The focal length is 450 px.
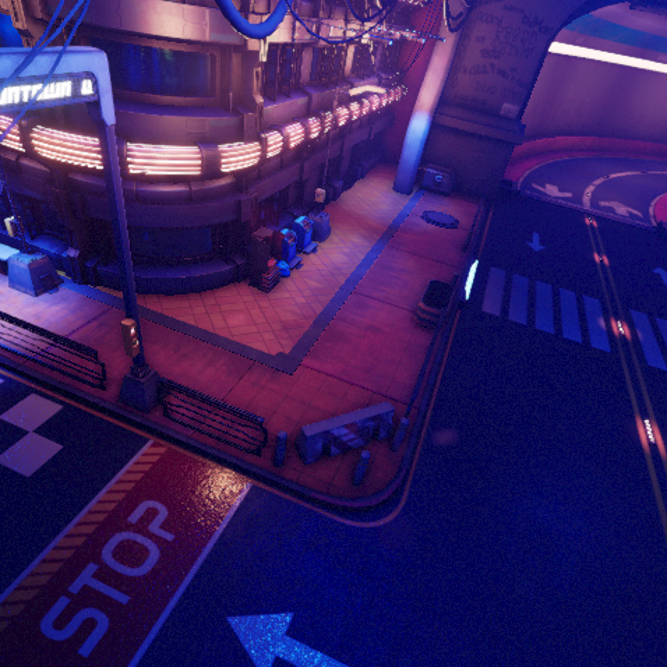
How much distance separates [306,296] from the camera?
16.3 m

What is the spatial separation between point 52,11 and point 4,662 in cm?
1307

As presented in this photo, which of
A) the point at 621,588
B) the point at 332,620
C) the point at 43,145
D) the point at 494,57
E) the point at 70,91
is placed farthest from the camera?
the point at 494,57

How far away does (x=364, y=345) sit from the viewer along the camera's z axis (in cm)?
1449

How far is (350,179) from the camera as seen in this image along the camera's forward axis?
28001 mm

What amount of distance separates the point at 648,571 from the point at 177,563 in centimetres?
1014

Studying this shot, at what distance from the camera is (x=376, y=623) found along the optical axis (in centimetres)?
781

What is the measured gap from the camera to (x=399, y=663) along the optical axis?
734cm

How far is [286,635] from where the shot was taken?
7397 millimetres

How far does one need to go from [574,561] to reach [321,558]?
564cm

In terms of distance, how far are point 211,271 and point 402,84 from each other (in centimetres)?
2218

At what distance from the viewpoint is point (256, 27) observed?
7.21 m

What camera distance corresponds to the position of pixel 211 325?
549 inches

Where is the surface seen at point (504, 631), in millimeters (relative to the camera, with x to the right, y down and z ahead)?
(3241, 5674, 8077)

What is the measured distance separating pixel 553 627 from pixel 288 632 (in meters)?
5.16

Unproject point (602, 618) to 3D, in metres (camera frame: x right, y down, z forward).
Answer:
(5.39, 5.75, 8.59)

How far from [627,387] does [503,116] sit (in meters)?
18.9

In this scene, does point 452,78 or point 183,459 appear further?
point 452,78

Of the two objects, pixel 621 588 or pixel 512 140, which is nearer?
pixel 621 588

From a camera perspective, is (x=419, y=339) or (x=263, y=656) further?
(x=419, y=339)

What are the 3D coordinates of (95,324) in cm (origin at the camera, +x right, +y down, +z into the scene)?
(-700, -21, 1308)

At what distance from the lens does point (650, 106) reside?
52025mm

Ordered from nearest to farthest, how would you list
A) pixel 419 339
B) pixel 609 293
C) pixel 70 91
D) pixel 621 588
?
pixel 70 91
pixel 621 588
pixel 419 339
pixel 609 293
